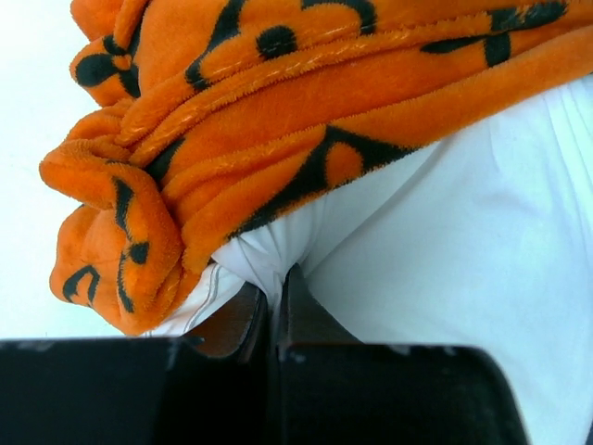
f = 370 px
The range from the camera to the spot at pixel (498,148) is 16.5 cm.
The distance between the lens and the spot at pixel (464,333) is 16.0 cm.
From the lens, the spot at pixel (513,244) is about 16.6 cm away.
